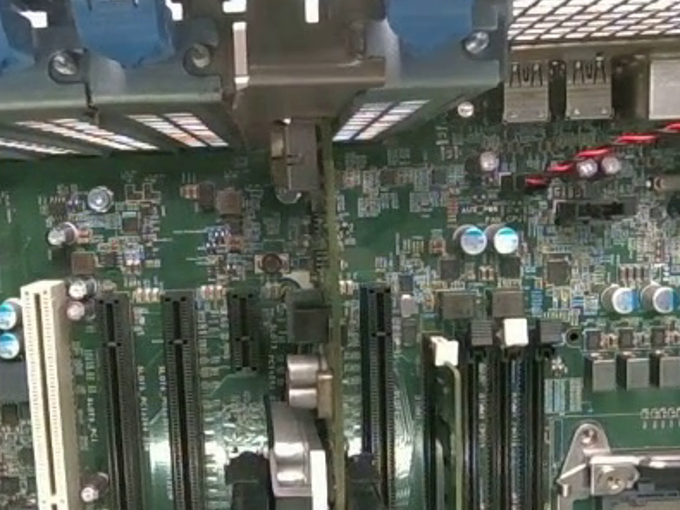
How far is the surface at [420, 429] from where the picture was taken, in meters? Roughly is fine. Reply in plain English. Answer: The surface at [420, 429] sits 0.22 m from the camera.
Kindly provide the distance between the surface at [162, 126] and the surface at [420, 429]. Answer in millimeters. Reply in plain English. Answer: The direct distance between the surface at [162, 126] and the surface at [420, 429] works out to 133 mm.
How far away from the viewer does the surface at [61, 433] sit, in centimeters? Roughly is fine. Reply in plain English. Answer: The surface at [61, 433] is at a depth of 20 cm.
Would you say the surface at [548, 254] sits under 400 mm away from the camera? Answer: yes
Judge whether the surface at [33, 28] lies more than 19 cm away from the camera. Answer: no
